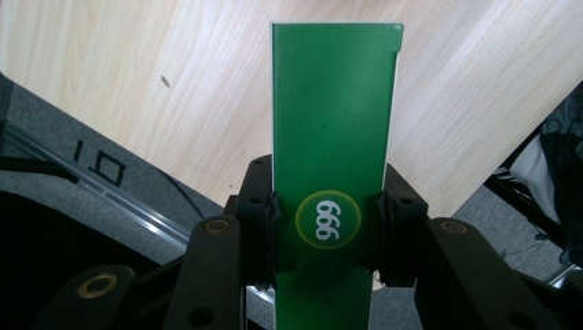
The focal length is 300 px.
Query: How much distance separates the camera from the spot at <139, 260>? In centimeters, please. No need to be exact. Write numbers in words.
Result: one hundred twelve centimetres
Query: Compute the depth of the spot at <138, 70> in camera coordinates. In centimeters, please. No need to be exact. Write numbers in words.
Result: thirty-six centimetres
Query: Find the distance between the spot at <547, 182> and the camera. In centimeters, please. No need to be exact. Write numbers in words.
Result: thirty-eight centimetres
